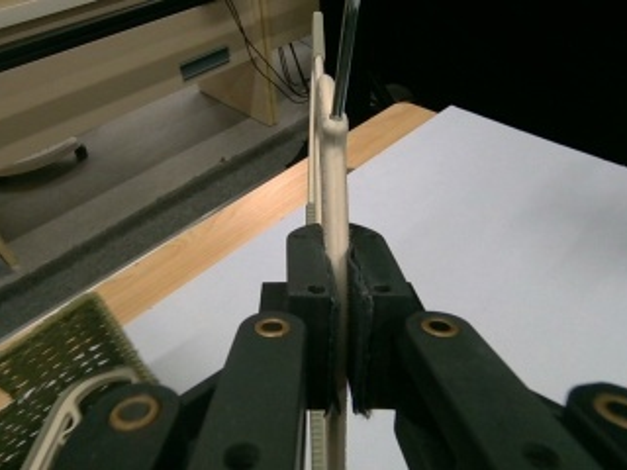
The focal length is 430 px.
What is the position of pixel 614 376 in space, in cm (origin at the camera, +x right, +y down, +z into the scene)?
(26.8, 12.7, 39.4)

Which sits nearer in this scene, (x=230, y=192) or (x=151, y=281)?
(x=151, y=281)

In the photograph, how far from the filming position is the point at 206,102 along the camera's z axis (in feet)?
6.81

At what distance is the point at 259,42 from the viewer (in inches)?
64.48

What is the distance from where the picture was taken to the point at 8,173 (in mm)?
1588

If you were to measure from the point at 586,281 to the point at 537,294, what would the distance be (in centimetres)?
5.9

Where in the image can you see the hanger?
(334,243)

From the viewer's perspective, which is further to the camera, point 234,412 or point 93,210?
point 93,210

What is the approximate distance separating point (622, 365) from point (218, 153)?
158.7cm

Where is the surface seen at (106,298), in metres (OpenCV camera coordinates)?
(-0.250, 0.077, 0.498)

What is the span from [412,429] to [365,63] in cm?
163.3

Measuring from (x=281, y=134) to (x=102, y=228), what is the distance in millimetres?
824

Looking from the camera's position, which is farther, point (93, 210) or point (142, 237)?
point (93, 210)

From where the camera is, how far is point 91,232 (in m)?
1.45

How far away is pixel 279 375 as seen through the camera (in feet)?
0.20

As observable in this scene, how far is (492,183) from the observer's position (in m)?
0.59

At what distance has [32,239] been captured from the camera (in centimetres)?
143.6

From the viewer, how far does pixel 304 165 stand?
675 mm
